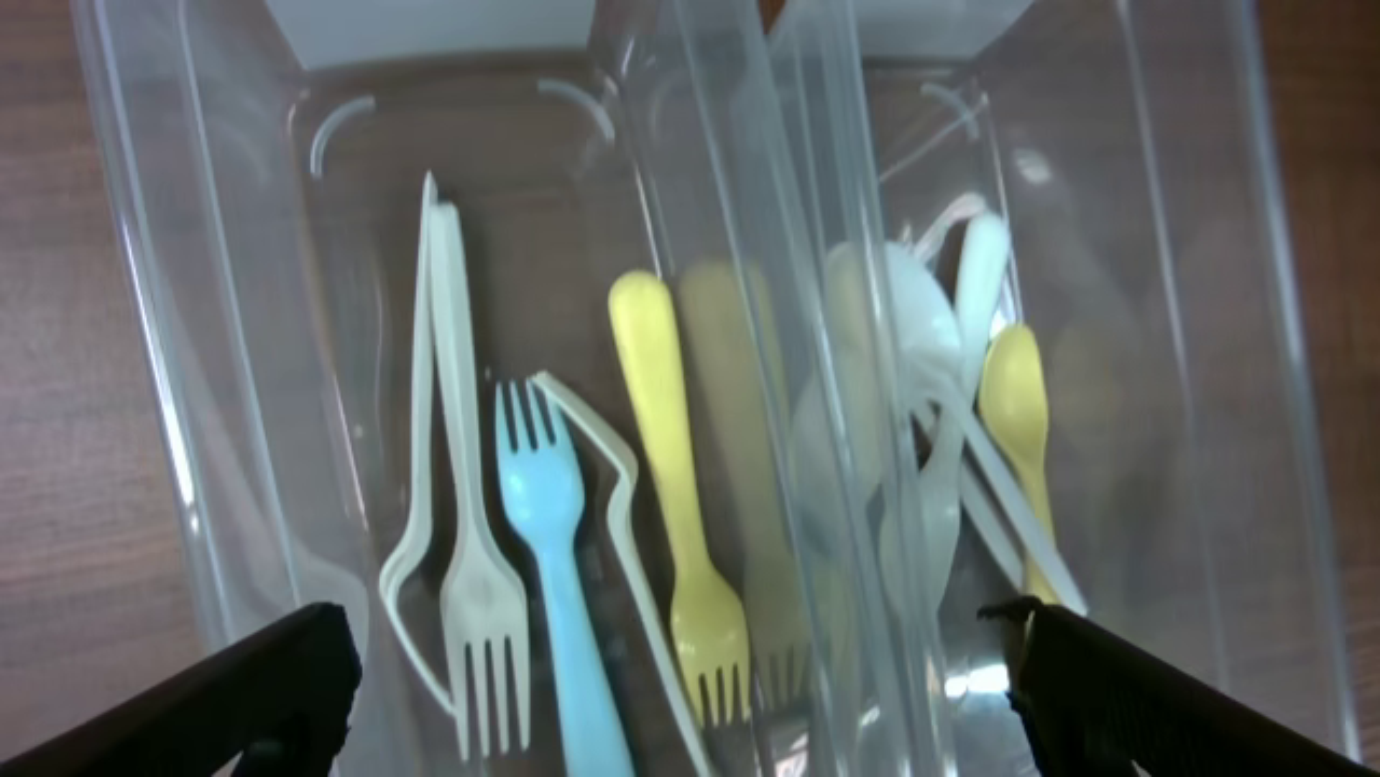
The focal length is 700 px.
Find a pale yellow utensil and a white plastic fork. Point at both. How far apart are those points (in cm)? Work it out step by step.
Pale yellow utensil: pixel (706, 607), depth ≈ 24.1 cm
White plastic fork: pixel (481, 585), depth ≈ 22.1 cm
Difference across the image ≈ 7.2 cm
Depth difference = 24.1 - 22.1 = 2.0 cm
Straight-line distance = √(difference across the image² + depth difference²) = √(7.2² + 2.0²) = 7.5 cm
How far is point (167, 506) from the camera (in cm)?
20.9
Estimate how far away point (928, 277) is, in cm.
25.1
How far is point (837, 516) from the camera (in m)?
0.260
